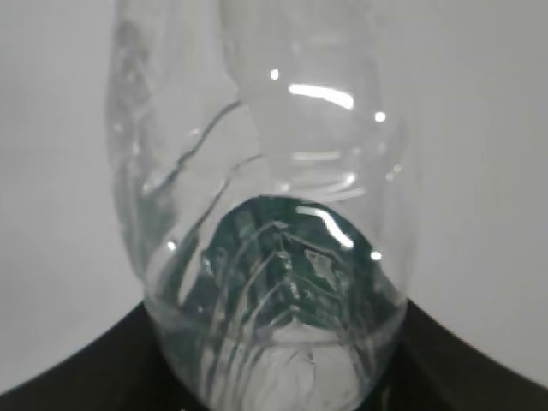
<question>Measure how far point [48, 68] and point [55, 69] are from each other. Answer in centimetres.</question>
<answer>Roughly 0.5 cm.</answer>
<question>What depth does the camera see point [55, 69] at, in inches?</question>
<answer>Roughly 10.6 in.</answer>
